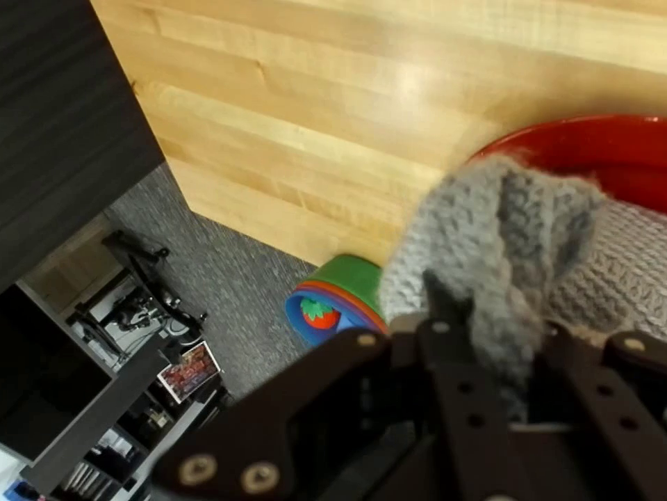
Prompt: Nearer to camera: the spot at column 545, row 158, or the spot at column 338, row 28? Tell me briefly.
Response: The spot at column 545, row 158 is closest.

Prompt: Nearer to camera: the spot at column 9, row 413, or the red plate near column 659, row 149? Tell me briefly.
Response: The red plate near column 659, row 149 is closest.

Prompt: Nearer to camera: the spot at column 240, row 227, or the spot at column 299, row 103? Tell me briefly.
Response: The spot at column 299, row 103 is closest.

Prompt: Nearer to camera: the spot at column 172, row 341, or the spot at column 595, row 46? Tell me briefly.
Response: The spot at column 595, row 46 is closest.

